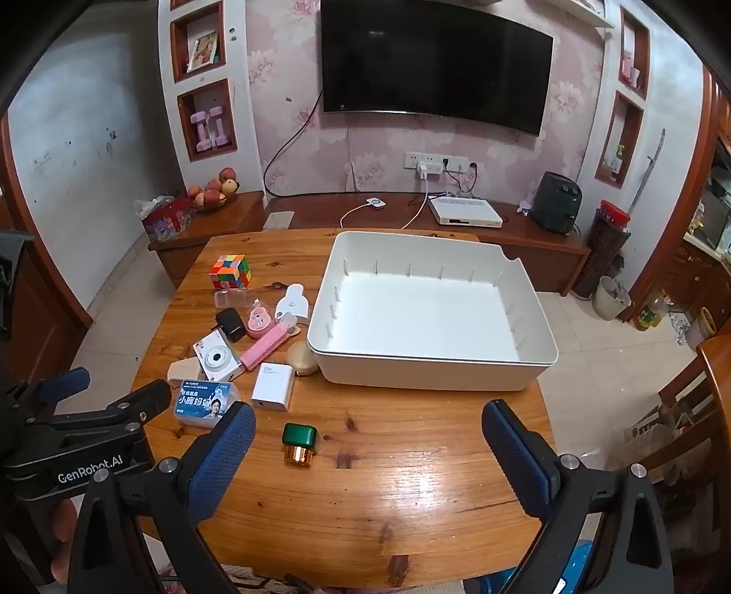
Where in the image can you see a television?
(434, 64)

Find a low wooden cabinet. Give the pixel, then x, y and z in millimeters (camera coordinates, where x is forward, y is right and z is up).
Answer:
[503,229], at (1185, 634, 446)

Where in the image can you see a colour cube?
(231, 271)

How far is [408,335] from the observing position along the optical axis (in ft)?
1.38

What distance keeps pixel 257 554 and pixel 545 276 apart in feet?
5.38

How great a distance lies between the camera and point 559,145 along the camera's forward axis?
1065 millimetres

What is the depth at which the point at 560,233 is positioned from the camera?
1.22 meters

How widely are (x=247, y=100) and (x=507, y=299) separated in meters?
1.29

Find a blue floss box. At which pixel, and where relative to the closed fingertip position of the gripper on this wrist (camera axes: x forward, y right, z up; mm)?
(206, 402), offset (176, -208, -65)

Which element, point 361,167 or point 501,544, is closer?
point 501,544

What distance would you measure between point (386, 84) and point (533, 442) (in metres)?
1.34

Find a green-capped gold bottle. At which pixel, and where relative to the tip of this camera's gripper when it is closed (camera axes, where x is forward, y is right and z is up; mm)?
(299, 443), offset (150, -76, -94)

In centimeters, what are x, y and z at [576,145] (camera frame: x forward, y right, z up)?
(103.8, 118.2, 101.6)

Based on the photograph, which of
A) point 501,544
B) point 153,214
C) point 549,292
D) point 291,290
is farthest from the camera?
point 549,292

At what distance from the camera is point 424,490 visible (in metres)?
0.28

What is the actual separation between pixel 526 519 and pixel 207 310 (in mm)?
587

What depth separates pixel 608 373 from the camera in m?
1.08

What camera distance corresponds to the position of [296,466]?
294 mm

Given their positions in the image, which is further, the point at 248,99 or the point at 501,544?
the point at 248,99

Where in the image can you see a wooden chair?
(696, 399)

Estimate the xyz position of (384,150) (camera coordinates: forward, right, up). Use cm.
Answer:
(119.3, 7.4, 84.3)

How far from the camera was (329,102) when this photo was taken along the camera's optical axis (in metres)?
0.95

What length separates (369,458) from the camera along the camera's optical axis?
304 millimetres
